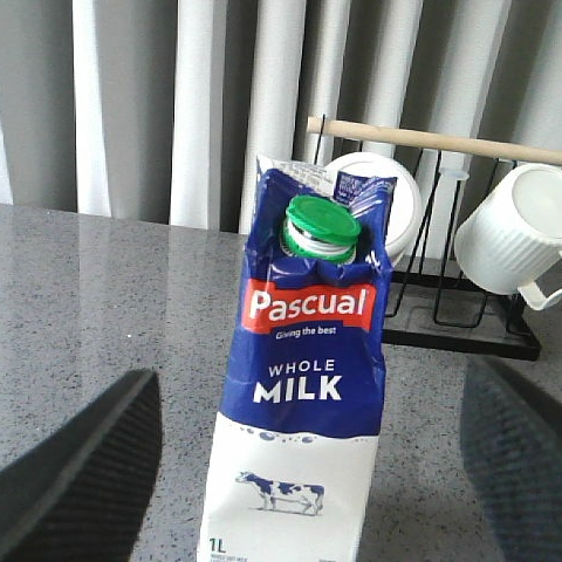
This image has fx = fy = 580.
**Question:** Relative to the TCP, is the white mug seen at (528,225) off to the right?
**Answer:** yes

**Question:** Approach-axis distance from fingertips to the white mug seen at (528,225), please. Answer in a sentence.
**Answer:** Depth-wise, along the approach, the white mug seen at (528,225) lies in front of the fingers by 0.319 m.

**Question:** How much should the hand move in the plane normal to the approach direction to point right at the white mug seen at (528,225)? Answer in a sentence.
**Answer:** To line the gripper up with the white mug seen at (528,225) in its own frame, it should move 0.159 m right and 0.059 m down.

